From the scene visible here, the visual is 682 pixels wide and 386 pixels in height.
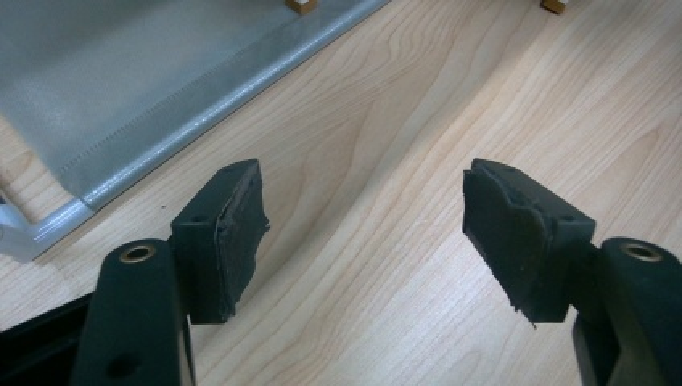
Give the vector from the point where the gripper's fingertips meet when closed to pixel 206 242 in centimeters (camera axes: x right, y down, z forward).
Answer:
(-3.3, 1.5, -3.5)

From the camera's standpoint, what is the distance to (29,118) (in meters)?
0.181

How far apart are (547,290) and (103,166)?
0.640 feet

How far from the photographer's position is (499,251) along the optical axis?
9.1cm

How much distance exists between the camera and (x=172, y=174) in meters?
0.183

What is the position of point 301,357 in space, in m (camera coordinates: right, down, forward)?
(-0.018, 0.077, 0.162)

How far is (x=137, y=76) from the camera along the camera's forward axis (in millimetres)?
197

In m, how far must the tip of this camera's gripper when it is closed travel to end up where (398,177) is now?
0.093

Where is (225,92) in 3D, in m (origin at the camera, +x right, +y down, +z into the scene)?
(-0.065, -0.057, 0.196)

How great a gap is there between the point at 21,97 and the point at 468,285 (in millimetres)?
256

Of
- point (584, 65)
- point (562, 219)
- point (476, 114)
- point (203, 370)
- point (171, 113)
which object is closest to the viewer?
point (562, 219)

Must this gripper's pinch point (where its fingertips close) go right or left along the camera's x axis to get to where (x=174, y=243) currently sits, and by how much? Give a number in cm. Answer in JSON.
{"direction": "left", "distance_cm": 4.0}

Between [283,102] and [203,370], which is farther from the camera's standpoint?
[283,102]

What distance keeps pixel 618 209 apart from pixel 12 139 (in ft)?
1.104

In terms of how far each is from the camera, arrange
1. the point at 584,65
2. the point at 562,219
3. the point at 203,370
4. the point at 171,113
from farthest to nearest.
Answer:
1. the point at 584,65
2. the point at 171,113
3. the point at 203,370
4. the point at 562,219

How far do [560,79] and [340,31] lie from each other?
0.496ft

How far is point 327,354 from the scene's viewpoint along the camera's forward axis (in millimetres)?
163

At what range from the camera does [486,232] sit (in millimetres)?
98

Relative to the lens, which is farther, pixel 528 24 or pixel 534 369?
pixel 528 24

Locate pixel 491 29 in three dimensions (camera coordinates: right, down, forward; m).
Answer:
(0.104, -0.114, 0.241)

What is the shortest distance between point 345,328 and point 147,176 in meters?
0.128

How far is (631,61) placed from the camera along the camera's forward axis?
0.246 meters

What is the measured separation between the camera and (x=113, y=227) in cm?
17.1

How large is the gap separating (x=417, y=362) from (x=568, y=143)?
6.39 inches

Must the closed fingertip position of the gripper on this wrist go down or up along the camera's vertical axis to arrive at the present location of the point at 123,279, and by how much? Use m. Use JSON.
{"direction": "down", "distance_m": 0.020}

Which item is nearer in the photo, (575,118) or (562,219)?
(562,219)

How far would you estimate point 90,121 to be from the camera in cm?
18.4
